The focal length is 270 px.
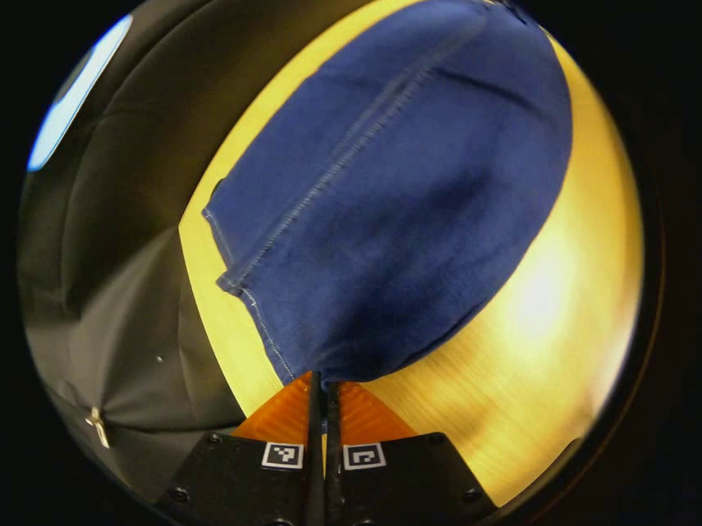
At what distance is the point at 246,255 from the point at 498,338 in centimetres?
23.4

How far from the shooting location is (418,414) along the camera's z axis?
0.138 meters

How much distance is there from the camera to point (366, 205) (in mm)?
187

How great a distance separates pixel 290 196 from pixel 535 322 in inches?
8.98

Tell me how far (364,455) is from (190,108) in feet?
1.657

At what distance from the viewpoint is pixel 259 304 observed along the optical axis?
230 millimetres

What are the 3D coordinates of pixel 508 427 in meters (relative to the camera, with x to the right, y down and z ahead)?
(0.096, 0.109, 0.104)

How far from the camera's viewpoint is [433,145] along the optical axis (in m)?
0.164

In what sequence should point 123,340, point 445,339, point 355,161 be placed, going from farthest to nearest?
point 123,340 > point 355,161 > point 445,339

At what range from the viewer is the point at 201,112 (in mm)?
321

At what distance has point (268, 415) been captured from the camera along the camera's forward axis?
0.089m

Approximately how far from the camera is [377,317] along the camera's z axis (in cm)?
16.6

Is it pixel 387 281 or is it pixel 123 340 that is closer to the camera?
pixel 387 281

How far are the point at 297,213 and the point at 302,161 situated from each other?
70 mm

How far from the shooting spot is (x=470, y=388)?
12.6 cm

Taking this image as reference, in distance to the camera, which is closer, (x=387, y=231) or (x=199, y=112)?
(x=387, y=231)

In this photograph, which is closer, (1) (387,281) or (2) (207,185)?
(1) (387,281)

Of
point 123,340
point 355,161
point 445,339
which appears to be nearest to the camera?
point 445,339

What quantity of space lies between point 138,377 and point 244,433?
44.4 centimetres

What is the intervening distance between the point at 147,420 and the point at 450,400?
51.3 cm

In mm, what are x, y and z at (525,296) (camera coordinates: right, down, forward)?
(98, 21, 123)

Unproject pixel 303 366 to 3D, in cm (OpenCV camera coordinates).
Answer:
(-3.5, 9.1, 18.6)

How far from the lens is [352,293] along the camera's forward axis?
179 mm
